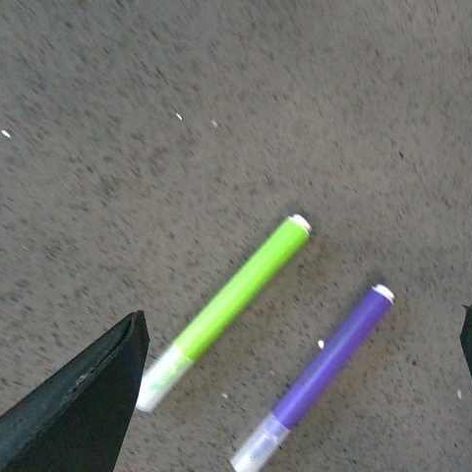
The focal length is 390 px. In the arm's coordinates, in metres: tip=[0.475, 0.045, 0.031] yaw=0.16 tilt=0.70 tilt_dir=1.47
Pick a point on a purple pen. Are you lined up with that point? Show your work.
Purple pen: pixel (259, 447)
Where the gripper would land if lowered vertically: (232, 310)
Offset right in the image ≈ 0.019 m
Offset up in the image ≈ -0.075 m
Image right, in the arm's axes = (cos(yaw), sin(yaw)) = (cos(0.16), sin(0.16)) = (0.987, 0.159)
Image up, in the arm's axes = (-sin(yaw), cos(yaw)) = (-0.159, 0.987)
Move = offset right * image right + offset up * image up = 0.019 * (0.987, 0.159) + (-0.075) * (-0.159, 0.987) = (0.031, -0.071) m
New position = tip + move = (0.475, 0.045) + (0.031, -0.071) = (0.506, -0.026) m
Distance to move = sqrt(0.031^2 + (-0.071)^2) = 0.077 m
Lined up (within 0.02 m)? 0.077 >= 0.02, so no
